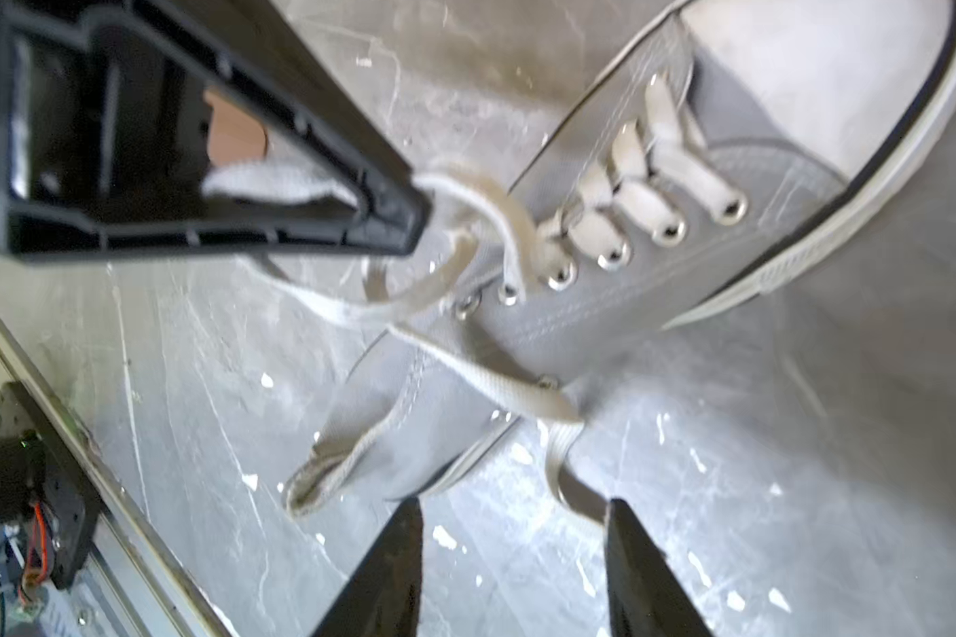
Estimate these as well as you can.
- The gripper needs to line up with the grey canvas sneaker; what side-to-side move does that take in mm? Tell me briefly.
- I'd say 70 millimetres to the right.
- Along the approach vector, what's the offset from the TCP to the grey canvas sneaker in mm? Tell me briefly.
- Approximately 65 millimetres.
